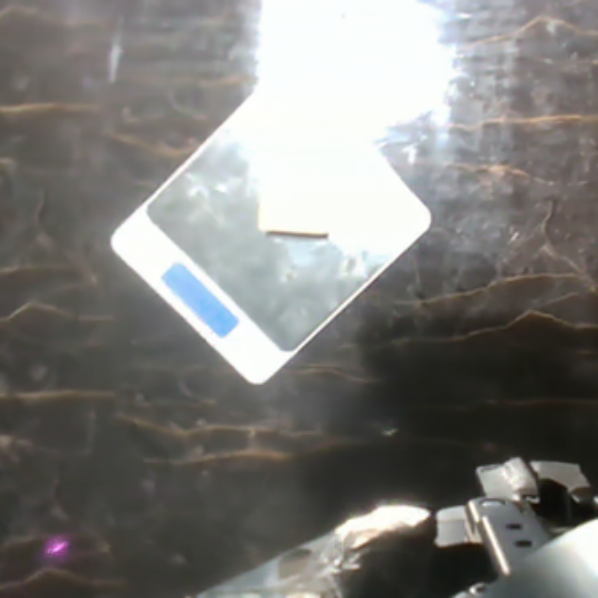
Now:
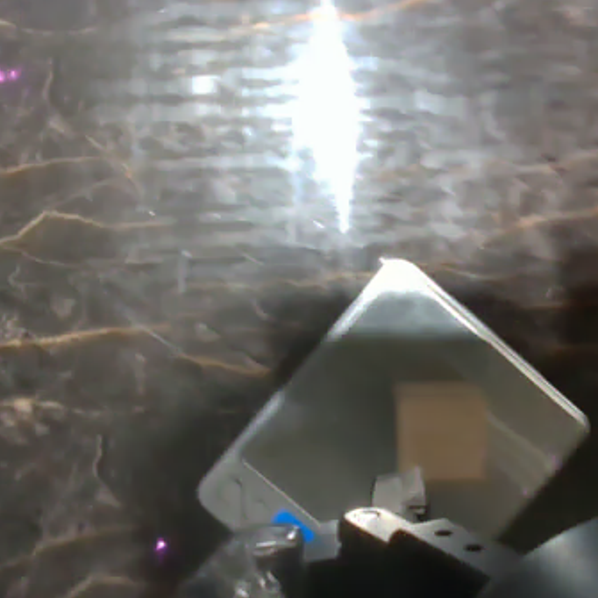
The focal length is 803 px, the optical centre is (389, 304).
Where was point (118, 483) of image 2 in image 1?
[53, 229]
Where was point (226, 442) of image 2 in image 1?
[138, 203]
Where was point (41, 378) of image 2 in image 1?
[0, 139]
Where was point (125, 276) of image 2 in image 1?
[68, 62]
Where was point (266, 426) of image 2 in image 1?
[169, 191]
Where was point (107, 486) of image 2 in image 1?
[45, 231]
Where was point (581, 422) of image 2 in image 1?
[429, 224]
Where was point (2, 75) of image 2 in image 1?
out of view
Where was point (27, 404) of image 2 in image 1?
out of view
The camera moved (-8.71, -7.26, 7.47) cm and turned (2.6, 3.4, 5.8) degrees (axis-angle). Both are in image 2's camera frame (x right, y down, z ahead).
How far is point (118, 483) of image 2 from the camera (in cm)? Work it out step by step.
Match in image 1: (53, 229)
Lens distortion: small
Corrected for the turn = (53, 229) rotated by (-2.6, -3.4, -5.8) degrees = (-8, 302)
Disparity in y = 302 − 483 = -181 px
Pixels from centre = 302 − 304 = -2 px
Depth = (focal length × move down − pixels from centre × move ahead) / disparity = (803 × (-7.26) − (-2) × 7.47) / (-181) = (-5829.78 − (-14.94)) / (-181) = -5814.84 / (-181) = 32.1 cm
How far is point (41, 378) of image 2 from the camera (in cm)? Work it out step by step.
Match in image 1: (0, 139)
Lens distortion: small
Corrected for the turn = (0, 139) rotated by (-2.6, -3.4, -5.8) degrees = (-71, 215)
Disparity in y = 215 − 378 = -163 px
Pixels from centre = 215 − 304 = -89 px
Depth = (focal length × move down − pixels from centre × move ahead) / disparity = (803 × (-7.26) − (-89) × 7.47) / (-163) = (-5829.78 − (-664.83)) / (-163) = -5164.95 / (-163) = 31.7 cm
